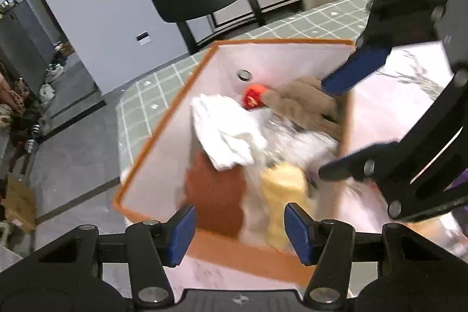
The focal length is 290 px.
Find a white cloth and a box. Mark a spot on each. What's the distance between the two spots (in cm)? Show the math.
White cloth: pixel (227, 130), depth ≈ 34.4 cm
Box: pixel (157, 136), depth ≈ 32.6 cm
Difference across the image ≈ 8.1 cm
Depth difference = 34.4 - 32.6 = 1.8 cm
Straight-line distance = sqrt(difference across the image^2 + depth difference^2) = sqrt(8.1^2 + 1.8^2) = 8.3 cm
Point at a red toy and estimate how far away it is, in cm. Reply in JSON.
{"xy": [253, 97], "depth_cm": 42.3}
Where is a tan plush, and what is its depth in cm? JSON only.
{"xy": [307, 106], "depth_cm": 32.4}
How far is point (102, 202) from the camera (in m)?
1.36
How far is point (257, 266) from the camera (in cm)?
26.0
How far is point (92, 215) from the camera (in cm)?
132.4
